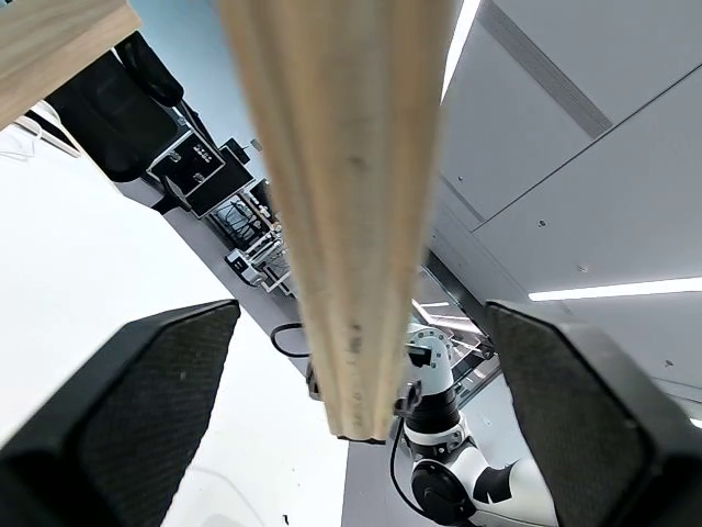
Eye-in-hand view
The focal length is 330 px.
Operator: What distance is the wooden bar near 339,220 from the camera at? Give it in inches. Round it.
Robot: 3 in.
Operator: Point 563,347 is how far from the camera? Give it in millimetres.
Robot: 63 mm.
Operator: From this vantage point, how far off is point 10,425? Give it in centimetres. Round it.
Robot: 20 cm.
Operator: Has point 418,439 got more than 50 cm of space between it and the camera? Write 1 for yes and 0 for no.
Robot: 0
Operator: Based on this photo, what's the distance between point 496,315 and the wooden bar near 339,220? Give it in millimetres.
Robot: 52 mm.
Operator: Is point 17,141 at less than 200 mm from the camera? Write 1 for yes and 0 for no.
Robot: 0
